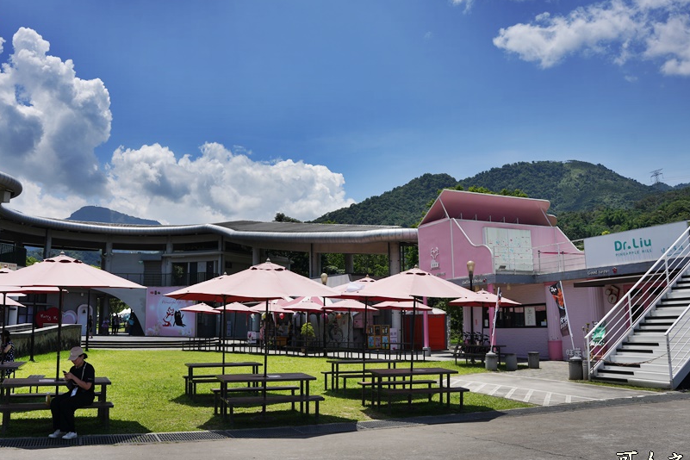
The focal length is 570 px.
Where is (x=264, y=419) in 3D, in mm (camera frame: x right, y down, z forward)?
(-1298, 3053, 9190)

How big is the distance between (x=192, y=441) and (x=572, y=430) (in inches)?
208

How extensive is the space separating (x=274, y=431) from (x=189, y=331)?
30583 millimetres

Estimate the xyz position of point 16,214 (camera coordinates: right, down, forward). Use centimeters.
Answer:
(-2107, -100, 3513)

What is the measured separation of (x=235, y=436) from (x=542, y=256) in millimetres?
22281

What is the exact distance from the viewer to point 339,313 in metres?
31.5

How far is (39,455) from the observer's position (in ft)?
21.3

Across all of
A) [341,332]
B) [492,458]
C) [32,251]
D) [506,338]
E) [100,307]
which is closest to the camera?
[492,458]

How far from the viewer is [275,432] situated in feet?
27.3

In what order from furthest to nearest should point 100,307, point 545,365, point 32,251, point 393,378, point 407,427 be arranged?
point 32,251 → point 100,307 → point 545,365 → point 393,378 → point 407,427

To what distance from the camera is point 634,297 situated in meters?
19.6

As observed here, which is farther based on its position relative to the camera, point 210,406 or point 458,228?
point 458,228

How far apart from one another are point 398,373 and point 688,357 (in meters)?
7.34

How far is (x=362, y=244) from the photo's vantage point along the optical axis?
123 feet

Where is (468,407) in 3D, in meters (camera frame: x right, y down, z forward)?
(2.27, 3.28, 10.84)

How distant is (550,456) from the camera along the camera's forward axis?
6601 millimetres

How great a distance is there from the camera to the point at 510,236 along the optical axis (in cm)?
2784

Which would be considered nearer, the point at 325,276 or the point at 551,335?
the point at 551,335

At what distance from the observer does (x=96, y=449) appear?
6.94 meters

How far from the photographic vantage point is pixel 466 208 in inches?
1104

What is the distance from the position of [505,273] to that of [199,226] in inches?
941

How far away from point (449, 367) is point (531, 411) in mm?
8319

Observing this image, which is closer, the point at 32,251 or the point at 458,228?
the point at 458,228
